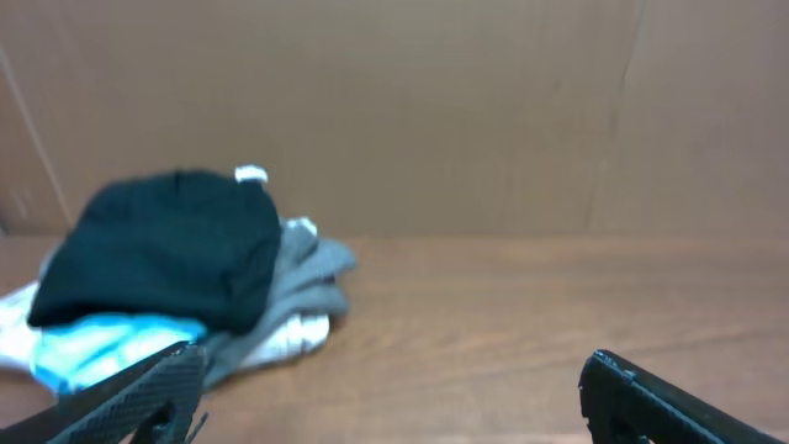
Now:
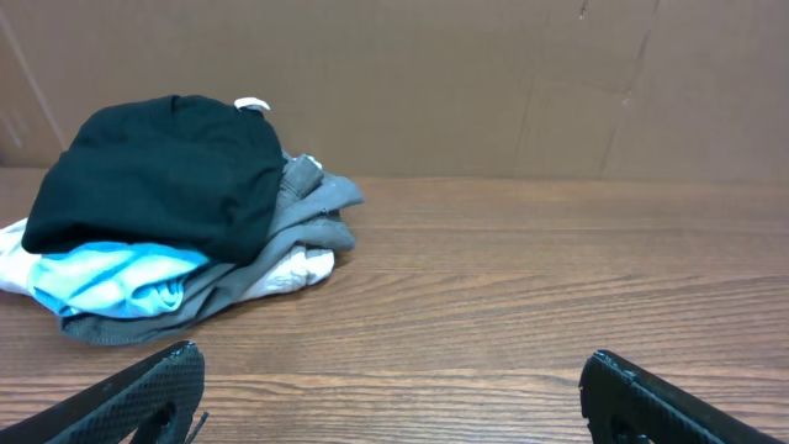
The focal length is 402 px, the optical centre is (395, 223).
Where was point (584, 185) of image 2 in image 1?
[571, 242]
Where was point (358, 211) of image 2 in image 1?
[352, 275]
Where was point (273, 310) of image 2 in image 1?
[269, 379]
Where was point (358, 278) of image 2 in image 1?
[352, 343]
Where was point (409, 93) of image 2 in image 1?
[400, 160]
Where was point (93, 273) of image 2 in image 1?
[94, 348]
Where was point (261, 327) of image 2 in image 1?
[257, 397]
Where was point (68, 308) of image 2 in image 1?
[66, 385]
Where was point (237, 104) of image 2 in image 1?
[237, 176]
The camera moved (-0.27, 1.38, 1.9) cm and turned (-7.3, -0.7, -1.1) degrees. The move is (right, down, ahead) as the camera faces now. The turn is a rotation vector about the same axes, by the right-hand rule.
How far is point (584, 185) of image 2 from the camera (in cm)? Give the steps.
Match in image 1: (571, 242)
Lens distortion: small
With the camera's turn undone = (571, 242) rotated by (7.3, 0.7, 1.1) degrees = (577, 194)
Shift in y = 194 − 185 = 9 px, too small to triangulate
Estimated depth ≈ 61.2 cm
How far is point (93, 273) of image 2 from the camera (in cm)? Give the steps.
Match in image 1: (94, 348)
Lens distortion: small
With the camera's turn undone = (94, 348) rotated by (7.3, 0.7, 1.1) degrees = (109, 287)
Shift in x = 109 − 93 = 16 px
Pixels from centre = 109 − 395 = -286 px
Depth = (focal length × move right − pixels from centre × move ahead) ÷ shift = (402 × (-0.27) − (-286) × 1.9) ÷ 16 = (-108.54 − (-543.4)) ÷ 16 = 434.86 ÷ 16 = 27.2 cm
